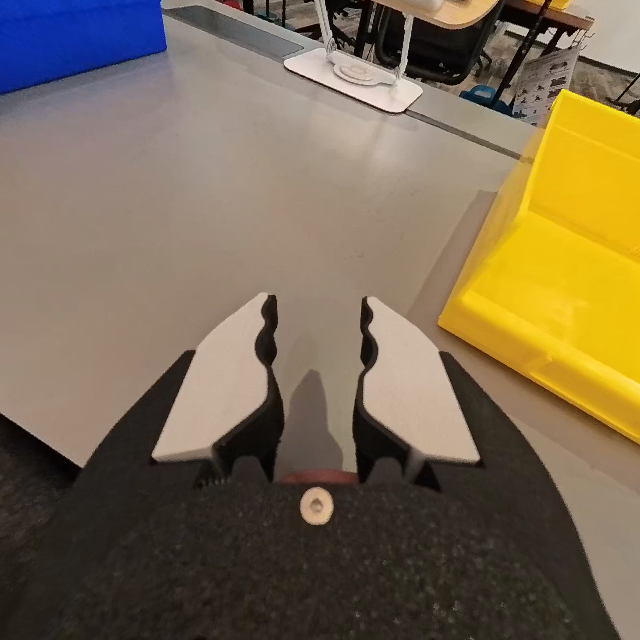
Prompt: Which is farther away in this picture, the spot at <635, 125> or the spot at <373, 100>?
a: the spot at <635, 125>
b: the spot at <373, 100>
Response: b

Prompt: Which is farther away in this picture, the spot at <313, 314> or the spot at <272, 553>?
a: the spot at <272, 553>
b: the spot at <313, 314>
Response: b

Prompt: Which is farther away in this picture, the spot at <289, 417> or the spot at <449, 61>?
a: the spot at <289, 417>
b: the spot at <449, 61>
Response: b

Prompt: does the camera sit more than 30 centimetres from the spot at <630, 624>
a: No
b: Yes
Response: a

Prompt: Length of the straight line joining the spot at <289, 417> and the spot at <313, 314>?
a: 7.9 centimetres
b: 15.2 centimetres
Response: a

